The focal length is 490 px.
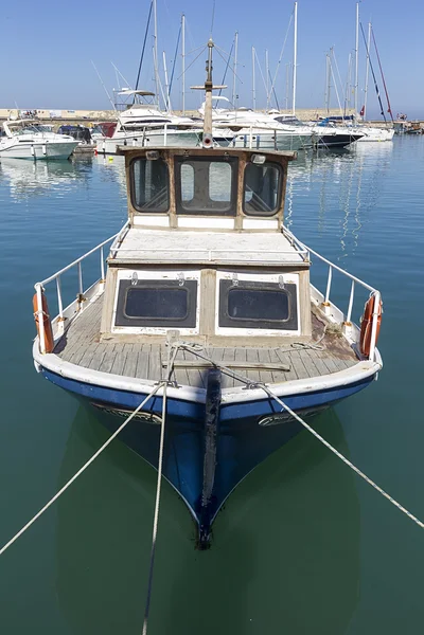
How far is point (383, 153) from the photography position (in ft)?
194

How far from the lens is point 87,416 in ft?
27.8

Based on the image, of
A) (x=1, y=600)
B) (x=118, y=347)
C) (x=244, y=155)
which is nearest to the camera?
(x=1, y=600)

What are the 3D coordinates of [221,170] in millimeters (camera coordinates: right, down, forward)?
(159, -2597, 8617)

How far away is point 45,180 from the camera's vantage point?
38.5m

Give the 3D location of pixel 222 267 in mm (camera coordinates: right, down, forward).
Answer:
(149, -744, 7203)

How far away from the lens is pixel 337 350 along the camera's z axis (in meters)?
7.10

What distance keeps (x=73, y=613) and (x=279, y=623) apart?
228 cm

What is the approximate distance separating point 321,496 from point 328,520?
0.39 metres

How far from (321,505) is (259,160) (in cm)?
570

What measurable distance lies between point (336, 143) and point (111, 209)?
42.0 m

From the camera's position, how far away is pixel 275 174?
28.9 feet

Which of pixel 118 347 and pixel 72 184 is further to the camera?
pixel 72 184

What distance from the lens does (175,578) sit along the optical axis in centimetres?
574

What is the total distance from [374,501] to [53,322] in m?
5.55

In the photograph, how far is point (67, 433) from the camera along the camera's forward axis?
8180 mm

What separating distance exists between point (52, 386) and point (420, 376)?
23.8 ft

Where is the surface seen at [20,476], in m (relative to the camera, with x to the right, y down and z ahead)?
(-2.82, 2.35, 7.17)

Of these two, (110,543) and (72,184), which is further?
(72,184)

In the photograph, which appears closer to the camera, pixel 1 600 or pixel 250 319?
pixel 1 600

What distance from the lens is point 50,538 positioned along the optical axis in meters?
6.31

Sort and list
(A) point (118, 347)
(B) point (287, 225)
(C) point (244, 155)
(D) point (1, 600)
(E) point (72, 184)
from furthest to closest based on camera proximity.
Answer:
1. (E) point (72, 184)
2. (B) point (287, 225)
3. (C) point (244, 155)
4. (A) point (118, 347)
5. (D) point (1, 600)

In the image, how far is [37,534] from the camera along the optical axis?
637 cm
